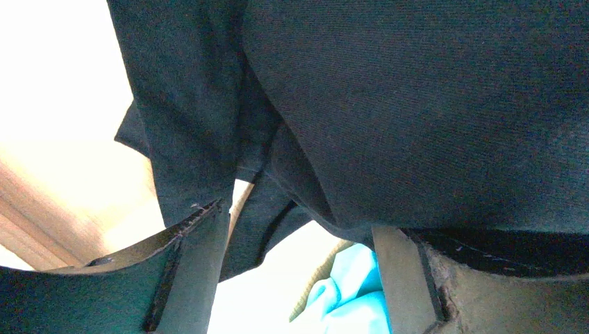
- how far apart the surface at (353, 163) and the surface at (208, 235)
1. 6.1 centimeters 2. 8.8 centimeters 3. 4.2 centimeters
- 1. 6.1 centimeters
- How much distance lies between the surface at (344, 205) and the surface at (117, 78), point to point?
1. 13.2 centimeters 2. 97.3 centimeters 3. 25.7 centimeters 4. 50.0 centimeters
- 1. 13.2 centimeters
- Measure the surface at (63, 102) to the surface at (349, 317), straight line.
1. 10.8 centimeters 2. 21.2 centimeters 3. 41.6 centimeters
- 2. 21.2 centimeters
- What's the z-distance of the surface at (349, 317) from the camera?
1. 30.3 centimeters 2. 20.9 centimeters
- 2. 20.9 centimeters
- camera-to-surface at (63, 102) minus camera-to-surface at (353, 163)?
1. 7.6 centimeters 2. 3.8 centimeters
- 2. 3.8 centimeters
